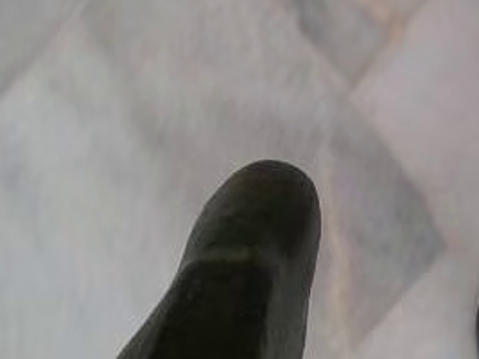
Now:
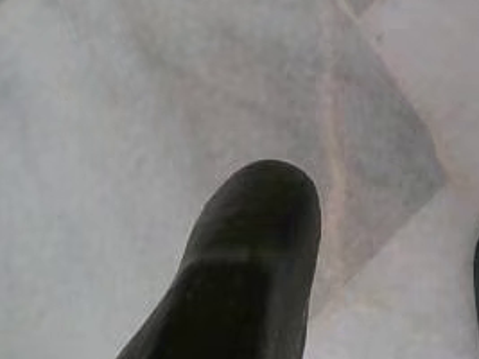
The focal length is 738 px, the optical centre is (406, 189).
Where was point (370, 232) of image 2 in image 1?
[373, 301]
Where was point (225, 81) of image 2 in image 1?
[225, 159]
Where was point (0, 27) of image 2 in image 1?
[6, 115]
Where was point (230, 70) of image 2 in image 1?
[229, 148]
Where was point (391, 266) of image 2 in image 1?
[395, 334]
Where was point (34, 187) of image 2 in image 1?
[44, 269]
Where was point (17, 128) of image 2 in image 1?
[25, 212]
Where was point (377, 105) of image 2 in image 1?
[374, 175]
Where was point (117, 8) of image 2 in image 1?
[118, 91]
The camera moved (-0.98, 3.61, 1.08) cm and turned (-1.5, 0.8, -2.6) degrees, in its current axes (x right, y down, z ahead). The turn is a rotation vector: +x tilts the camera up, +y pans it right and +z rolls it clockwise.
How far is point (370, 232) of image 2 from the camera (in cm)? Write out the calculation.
Same point in image 1: (373, 301)
Lens distortion: small
Corrected for the turn = (373, 301) rotated by (1.5, -0.8, 2.6) degrees = (358, 280)
Shift in y = 280 − 232 = 48 px
Pixels from centre = 280 − 189 = 91 px
Depth = (focal length × move down − pixels from centre × move ahead) ÷ shift = (738 × 3.61 − 91 × 1.08) ÷ 48 = (2664.18 − 98.28) ÷ 48 = 2565.9 ÷ 48 = 53.5 cm
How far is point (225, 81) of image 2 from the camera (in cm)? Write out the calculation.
Same point in image 1: (225, 159)
Lens distortion: small
Corrected for the turn = (225, 159) rotated by (1.5, -0.8, 2.6) degrees = (216, 131)
Shift in y = 131 − 81 = 50 px
Pixels from centre = 131 − 189 = -58 px
Depth = (focal length × move down − pixels from centre × move ahead) ÷ shift = (738 × 3.61 − (-58) × 1.08) ÷ 50 = (2664.18 − (-62.64)) ÷ 50 = 2726.82 ÷ 50 = 54.5 cm
